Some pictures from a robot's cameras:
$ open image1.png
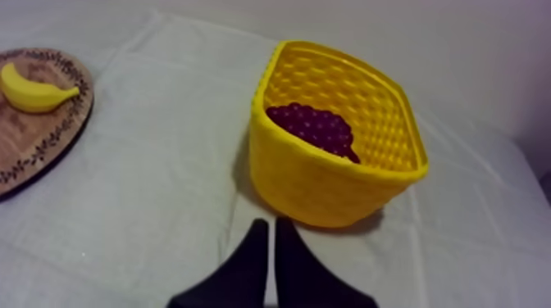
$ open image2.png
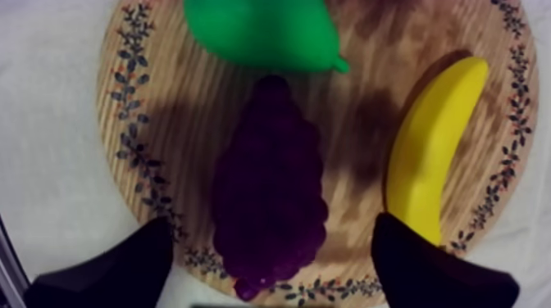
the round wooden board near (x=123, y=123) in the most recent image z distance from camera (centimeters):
17
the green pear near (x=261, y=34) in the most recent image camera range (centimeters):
13
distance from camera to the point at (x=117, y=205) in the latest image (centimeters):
19
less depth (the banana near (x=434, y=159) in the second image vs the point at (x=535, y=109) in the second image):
banana near (x=434, y=159) in the second image
